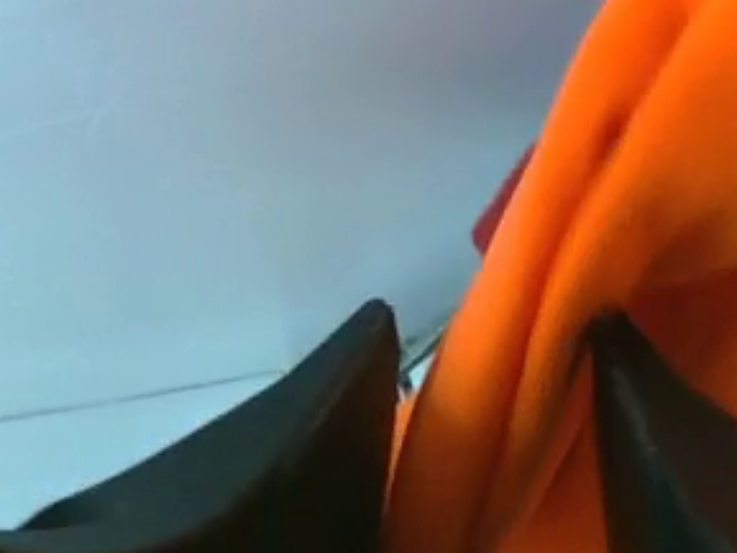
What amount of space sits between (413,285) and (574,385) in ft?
0.798

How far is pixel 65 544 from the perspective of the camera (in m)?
0.067

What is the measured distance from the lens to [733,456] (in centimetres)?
8.6

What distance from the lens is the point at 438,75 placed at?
9.94 inches

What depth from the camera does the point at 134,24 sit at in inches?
8.20

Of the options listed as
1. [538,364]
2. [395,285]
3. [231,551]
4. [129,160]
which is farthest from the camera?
[395,285]

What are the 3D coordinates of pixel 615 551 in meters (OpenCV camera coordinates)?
(0.028, 0.031, 0.112)

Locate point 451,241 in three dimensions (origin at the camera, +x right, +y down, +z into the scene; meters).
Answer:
(0.029, -0.012, 0.347)

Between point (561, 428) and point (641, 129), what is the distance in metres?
0.042

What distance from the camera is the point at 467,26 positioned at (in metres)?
0.237

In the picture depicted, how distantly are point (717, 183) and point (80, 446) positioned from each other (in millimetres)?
351

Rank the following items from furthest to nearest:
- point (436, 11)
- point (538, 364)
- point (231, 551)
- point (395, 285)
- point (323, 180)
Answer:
point (395, 285) → point (323, 180) → point (436, 11) → point (538, 364) → point (231, 551)

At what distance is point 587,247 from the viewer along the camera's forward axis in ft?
0.388

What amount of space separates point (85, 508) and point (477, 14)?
0.178m

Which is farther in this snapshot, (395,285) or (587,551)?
(395,285)

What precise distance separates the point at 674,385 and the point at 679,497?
0.031 meters

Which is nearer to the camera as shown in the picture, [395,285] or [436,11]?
[436,11]

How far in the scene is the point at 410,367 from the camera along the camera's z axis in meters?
0.412

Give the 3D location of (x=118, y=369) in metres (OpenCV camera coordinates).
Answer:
(-0.085, 0.032, 0.370)

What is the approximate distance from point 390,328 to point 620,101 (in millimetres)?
46

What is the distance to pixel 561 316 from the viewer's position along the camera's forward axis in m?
0.120

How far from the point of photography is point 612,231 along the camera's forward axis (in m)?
0.120

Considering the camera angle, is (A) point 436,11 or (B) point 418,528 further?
(A) point 436,11
